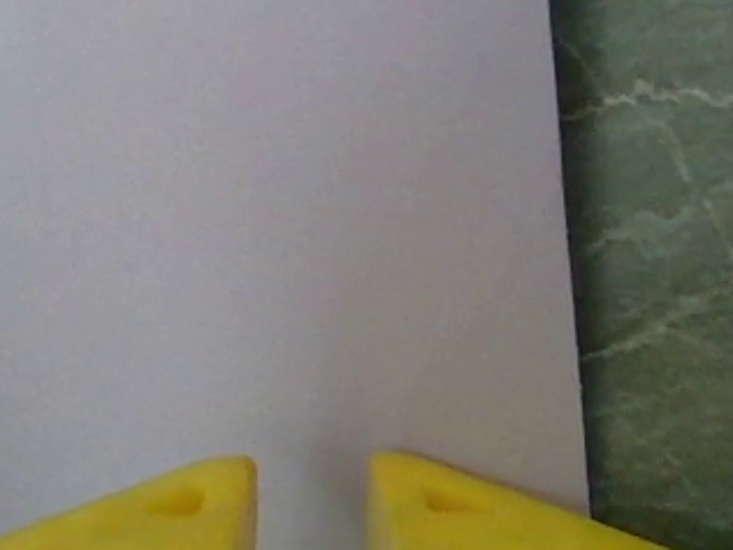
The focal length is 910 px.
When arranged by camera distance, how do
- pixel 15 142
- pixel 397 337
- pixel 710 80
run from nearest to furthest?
pixel 710 80, pixel 397 337, pixel 15 142

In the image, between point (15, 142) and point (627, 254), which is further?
point (15, 142)

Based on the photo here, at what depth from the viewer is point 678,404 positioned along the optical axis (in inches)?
3.07

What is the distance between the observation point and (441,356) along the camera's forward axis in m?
0.090

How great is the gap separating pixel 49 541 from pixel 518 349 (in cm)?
4.3

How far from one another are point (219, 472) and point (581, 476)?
3.3 cm

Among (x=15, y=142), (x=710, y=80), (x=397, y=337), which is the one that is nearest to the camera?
(x=710, y=80)

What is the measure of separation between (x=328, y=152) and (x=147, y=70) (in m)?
0.029

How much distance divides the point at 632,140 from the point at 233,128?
0.148 feet

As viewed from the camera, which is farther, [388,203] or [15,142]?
[15,142]

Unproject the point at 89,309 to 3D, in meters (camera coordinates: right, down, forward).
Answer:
(-0.038, 0.005, 0.122)

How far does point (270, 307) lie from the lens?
10.2 centimetres

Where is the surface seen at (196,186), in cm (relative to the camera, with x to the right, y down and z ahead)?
(-2.0, -1.0, 10.6)

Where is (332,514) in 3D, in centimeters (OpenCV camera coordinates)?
(-0.4, 2.6, 10.3)

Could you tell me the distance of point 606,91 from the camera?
0.076 meters

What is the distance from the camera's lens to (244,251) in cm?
10.3

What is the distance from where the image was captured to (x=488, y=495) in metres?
0.084

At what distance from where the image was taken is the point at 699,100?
0.072 metres

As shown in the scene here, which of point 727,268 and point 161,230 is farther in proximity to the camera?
point 161,230

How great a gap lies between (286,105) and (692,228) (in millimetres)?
43

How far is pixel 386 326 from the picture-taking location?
93 mm

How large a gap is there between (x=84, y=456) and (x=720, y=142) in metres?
0.095

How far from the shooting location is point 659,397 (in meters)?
0.079
